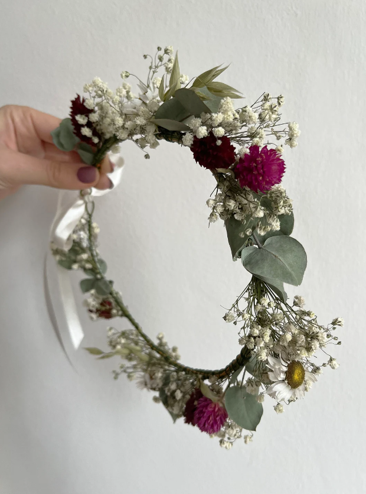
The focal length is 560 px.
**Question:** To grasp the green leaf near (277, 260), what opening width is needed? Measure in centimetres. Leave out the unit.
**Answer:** 3.5

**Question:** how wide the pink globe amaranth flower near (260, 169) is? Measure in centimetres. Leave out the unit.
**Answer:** 2.4

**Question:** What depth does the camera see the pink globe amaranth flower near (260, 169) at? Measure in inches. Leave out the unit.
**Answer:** 10.7

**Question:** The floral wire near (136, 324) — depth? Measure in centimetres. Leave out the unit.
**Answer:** 42.7

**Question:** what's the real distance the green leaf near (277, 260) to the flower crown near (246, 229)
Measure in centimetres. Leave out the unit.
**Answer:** 2.6

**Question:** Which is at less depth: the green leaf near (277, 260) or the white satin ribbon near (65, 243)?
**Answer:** green leaf

